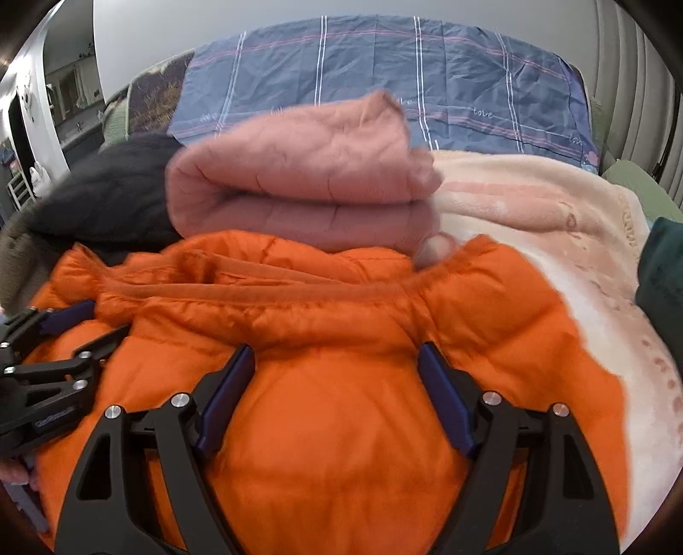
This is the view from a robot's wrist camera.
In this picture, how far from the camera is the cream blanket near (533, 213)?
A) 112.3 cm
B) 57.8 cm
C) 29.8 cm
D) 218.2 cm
C

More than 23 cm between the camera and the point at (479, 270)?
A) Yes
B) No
B

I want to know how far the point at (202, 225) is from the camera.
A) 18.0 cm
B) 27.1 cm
A

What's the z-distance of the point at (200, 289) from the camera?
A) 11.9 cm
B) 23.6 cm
A

